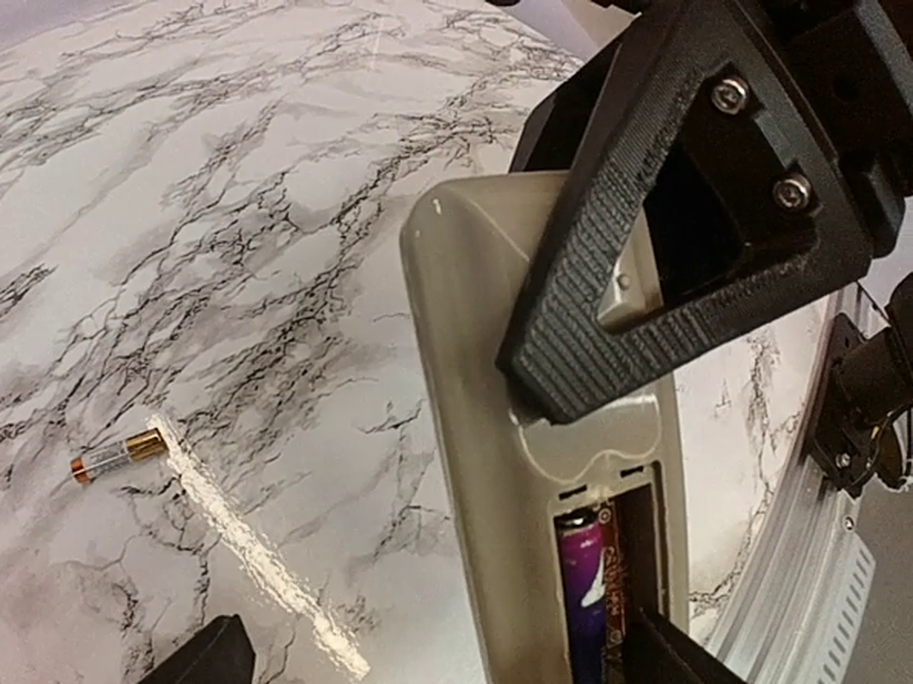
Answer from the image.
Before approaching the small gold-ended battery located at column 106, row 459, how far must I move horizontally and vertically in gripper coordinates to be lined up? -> The sideways and vertical offset from the gripper's axis to the small gold-ended battery located at column 106, row 459 is 6 in to the left and 1 in down.
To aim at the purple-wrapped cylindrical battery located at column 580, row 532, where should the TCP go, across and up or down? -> You point straight at the purple-wrapped cylindrical battery located at column 580, row 532 after moving 1 in to the right and 1 in up.
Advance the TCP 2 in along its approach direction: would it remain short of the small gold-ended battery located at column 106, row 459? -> Yep.
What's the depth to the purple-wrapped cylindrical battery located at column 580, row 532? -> The distance between the lens and the purple-wrapped cylindrical battery located at column 580, row 532 is 3 in.
